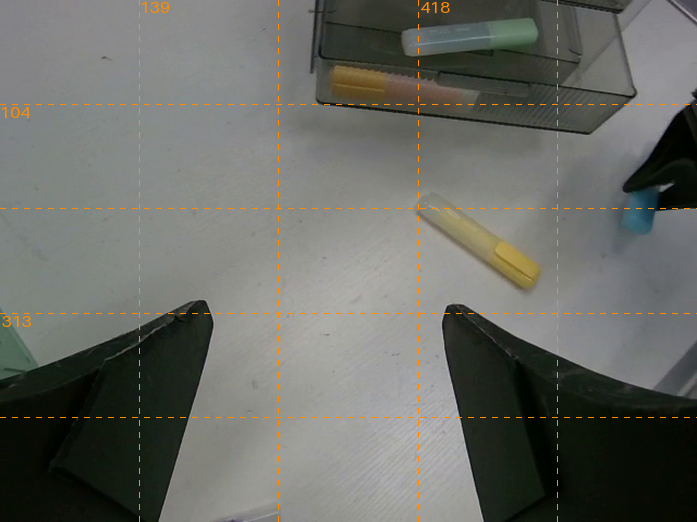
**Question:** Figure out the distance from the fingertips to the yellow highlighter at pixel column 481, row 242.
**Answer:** About 25 cm.

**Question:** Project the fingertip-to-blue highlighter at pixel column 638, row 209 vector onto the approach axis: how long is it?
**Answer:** 19 cm along the approach axis.

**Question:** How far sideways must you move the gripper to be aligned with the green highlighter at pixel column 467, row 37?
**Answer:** 11 cm right, more or less.

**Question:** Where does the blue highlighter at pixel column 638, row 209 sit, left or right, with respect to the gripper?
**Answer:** The answer is right.

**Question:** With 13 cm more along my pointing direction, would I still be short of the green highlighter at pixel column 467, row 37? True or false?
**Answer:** true

